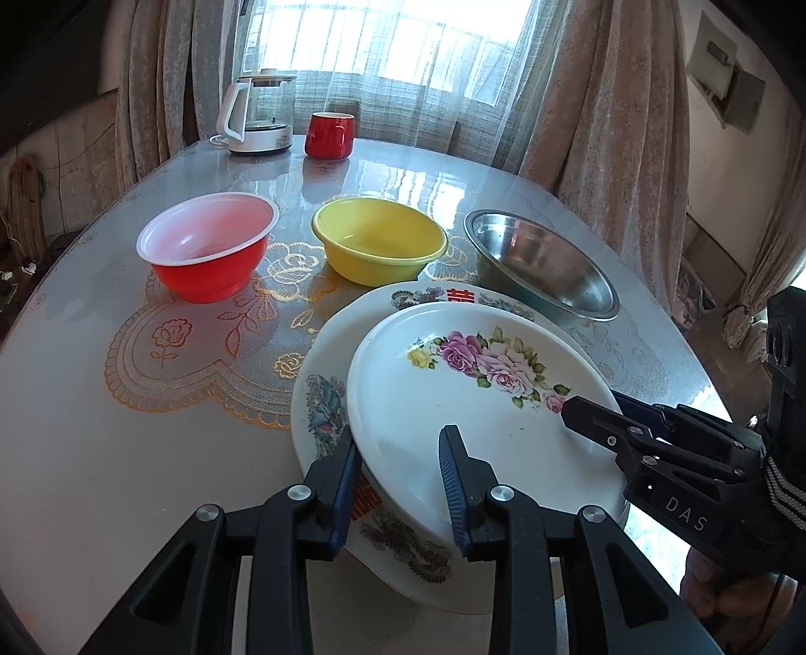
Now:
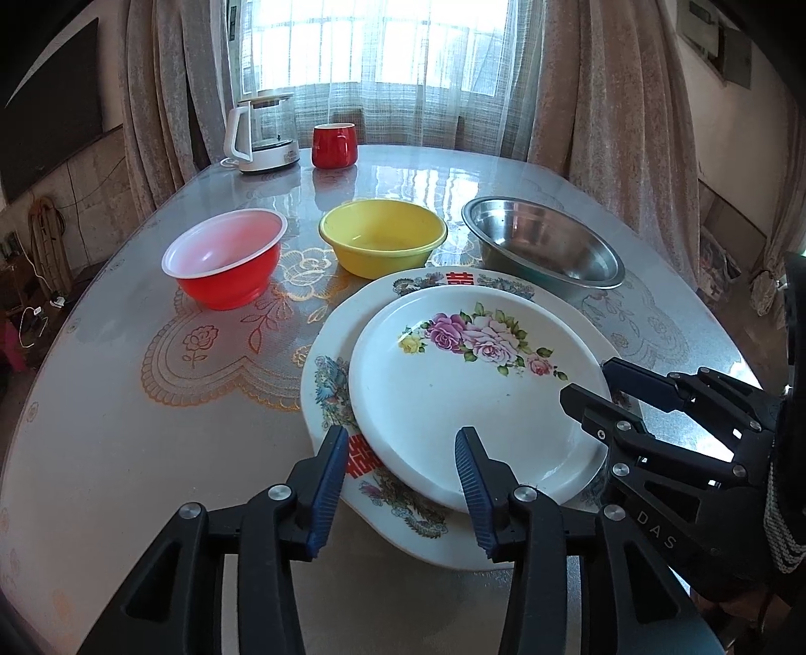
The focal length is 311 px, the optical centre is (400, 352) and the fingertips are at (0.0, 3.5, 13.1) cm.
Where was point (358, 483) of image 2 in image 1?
[358, 526]
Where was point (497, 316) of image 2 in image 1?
[515, 344]
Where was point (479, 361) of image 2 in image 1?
[492, 388]
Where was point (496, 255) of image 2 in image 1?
[495, 272]
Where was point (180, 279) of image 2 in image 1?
[155, 265]
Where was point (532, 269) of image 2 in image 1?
[531, 292]
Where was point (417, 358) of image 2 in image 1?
[427, 374]
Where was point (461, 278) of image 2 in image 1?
[462, 296]
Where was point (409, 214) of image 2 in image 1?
[408, 219]
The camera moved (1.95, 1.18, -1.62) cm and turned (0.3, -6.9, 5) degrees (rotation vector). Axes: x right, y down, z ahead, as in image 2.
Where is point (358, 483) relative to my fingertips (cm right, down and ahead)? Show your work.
Match in image 1: (358, 526)
Lens distortion: large, but it has little effect on this depth
With the camera's turn undone = (358, 526) rotated by (-0.3, 6.9, -5) degrees = (411, 528)
Shift in x = 411 - 358 = 53 px
Pixels from centre = 411 - 400 = 11 px
Depth = (focal length * move right - pixels from centre * move ahead) / shift = (311 * 1.95 - 11 * (-1.62)) / 53 = (606.45 - (-17.82)) / 53 = 624.27 / 53 = 11.8 cm
Right of the camera ~ -1.7 cm
Down from the camera ~ 5.4 cm
Offset = (right, down, depth) - fingertips = (-1.7, 5.4, 11.8) - (0.0, 3.5, 13.1) = (-1.7, 1.9, -1.3) cm
Between the fingers? maybe
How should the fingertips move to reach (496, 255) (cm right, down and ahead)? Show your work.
Match in image 1: (495, 272)
Lens distortion: small
With the camera's turn undone = (495, 272) rotated by (-0.3, 6.9, -5) degrees = (530, 260)
Shift in x = 530 - 496 = 34 px
Pixels from centre = 530 - 400 = 130 px
Depth = (focal length * move right - pixels from centre * move ahead) / shift = (311 * 1.95 - 130 * (-1.62)) / 34 = (606.45 - (-210.6)) / 34 = 817.05 / 34 = 24.0 cm
Right of the camera ~ 8.0 cm
Down from the camera ~ -8.0 cm
Offset = (right, down, depth) - fingertips = (8.0, -8.0, 24.0) - (0.0, 3.5, 13.1) = (8.0, -11.5, 10.9) cm
Between the fingers? no
